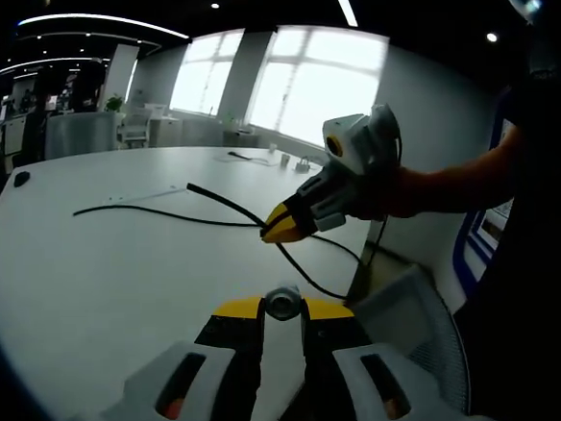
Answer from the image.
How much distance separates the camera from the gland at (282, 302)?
11.8 centimeters

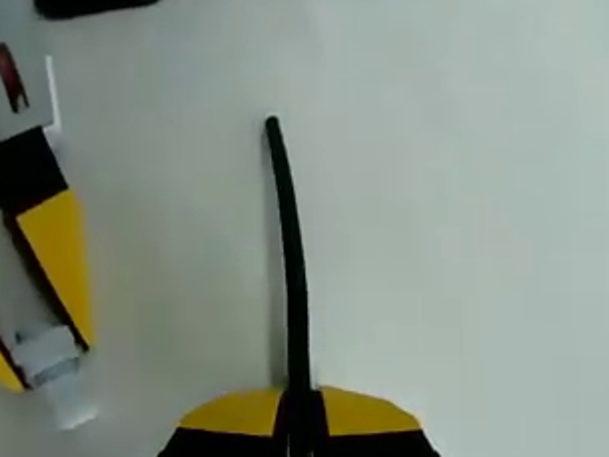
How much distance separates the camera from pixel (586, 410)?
12.9 centimeters

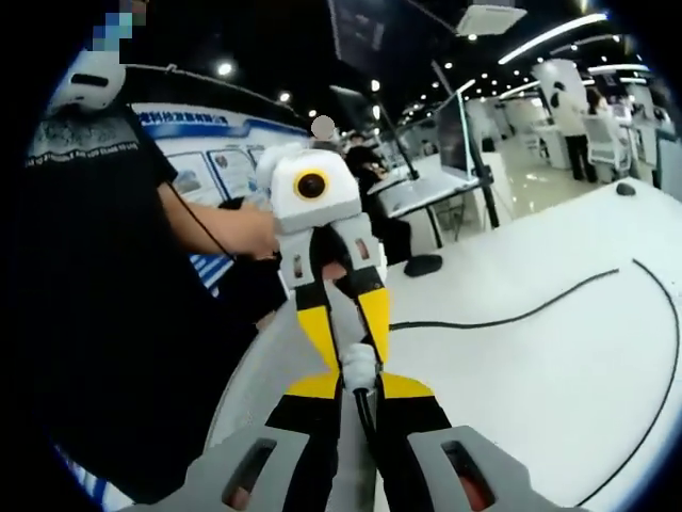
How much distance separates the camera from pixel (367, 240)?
18.6 centimeters

